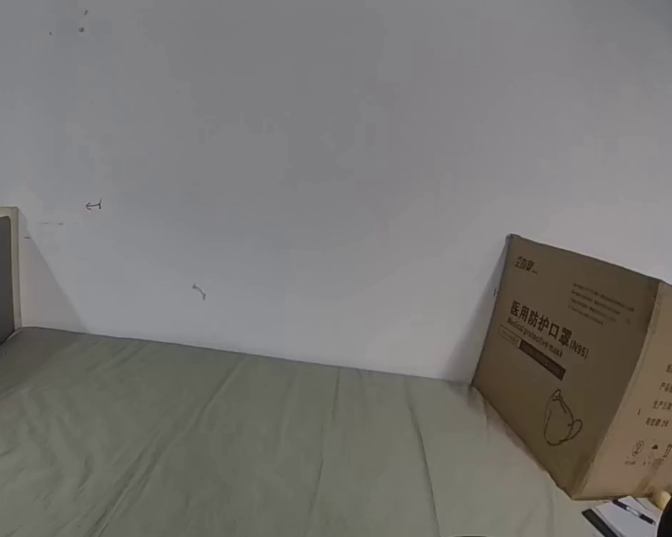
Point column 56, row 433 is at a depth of 557 millimeters.
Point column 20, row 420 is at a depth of 555 millimeters.
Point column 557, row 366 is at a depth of 950 millimeters.
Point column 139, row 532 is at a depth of 416 millimeters.
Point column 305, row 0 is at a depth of 1034 millimeters.
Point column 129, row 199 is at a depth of 1032 millimeters.
